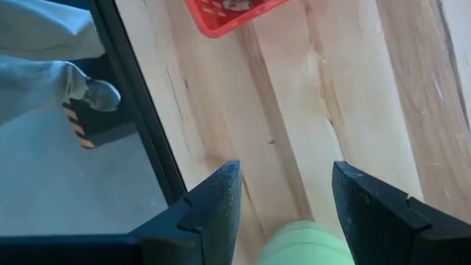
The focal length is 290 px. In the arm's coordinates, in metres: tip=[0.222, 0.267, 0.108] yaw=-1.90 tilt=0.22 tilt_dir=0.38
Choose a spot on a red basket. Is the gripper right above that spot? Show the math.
Red basket: pixel (207, 14)
Spot straight below the gripper: (299, 117)
Error right in the image ≈ -0.054 m
Error up in the image ≈ 0.068 m
Image right, in the arm's axes = (cos(yaw), sin(yaw)) = (cos(-1.90), sin(-1.90)) = (-0.323, -0.946)
Image up, in the arm's axes = (-sin(yaw), cos(yaw)) = (0.946, -0.323)
Move = error right × image right + error up × image up = -0.054 × (-0.323, -0.946) + 0.068 × (0.946, -0.323) = (0.082, 0.029) m
Goal = tip + move = (0.222, 0.267) + (0.082, 0.029) = (0.304, 0.296) m
Distance to move = √(0.082² + 0.029²) = 0.087 m
Lined up (within 0.02 m)? 0.087 ≥ 0.02, so no
